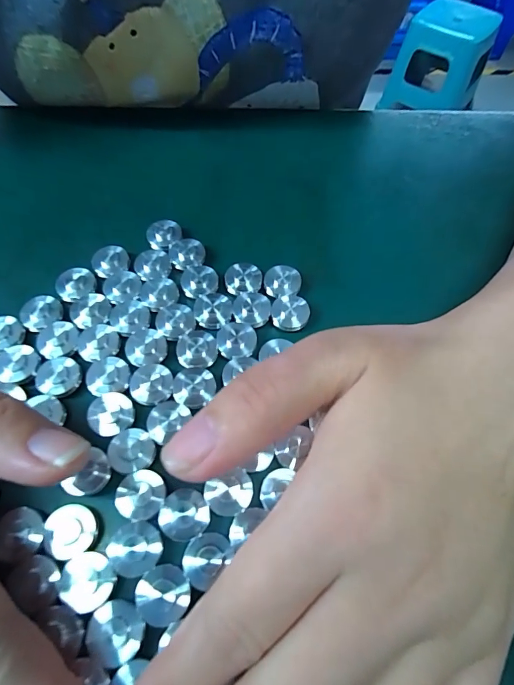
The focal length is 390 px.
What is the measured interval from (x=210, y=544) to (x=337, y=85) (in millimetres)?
227

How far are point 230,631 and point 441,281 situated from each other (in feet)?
0.492

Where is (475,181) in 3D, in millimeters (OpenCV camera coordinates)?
(108, -79, 202)

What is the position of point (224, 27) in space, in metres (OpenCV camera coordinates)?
(-0.014, -0.136, 0.178)

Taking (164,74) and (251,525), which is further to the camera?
(164,74)

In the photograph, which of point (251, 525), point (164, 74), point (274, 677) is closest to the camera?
point (274, 677)

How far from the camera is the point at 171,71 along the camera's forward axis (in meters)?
0.194

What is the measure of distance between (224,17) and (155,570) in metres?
0.215

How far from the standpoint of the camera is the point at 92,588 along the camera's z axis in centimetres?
11.0

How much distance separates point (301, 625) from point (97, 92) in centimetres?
23.7

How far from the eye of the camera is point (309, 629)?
0.082m

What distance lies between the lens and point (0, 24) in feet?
0.562

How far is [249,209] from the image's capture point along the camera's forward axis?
0.635 feet

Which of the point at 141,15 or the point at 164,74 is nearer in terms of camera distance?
the point at 141,15

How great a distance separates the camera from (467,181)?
20.3 cm

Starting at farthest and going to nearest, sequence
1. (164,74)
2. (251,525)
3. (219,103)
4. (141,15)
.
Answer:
(219,103), (164,74), (141,15), (251,525)

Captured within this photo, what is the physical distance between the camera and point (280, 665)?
0.263 ft

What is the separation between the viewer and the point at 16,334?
5.85 inches

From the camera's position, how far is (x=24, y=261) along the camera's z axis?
0.170 m

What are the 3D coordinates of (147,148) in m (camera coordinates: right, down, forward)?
(-0.057, -0.099, 0.207)

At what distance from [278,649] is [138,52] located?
23.1 cm

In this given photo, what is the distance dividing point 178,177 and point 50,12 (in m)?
0.076

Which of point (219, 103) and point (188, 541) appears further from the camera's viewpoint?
point (219, 103)
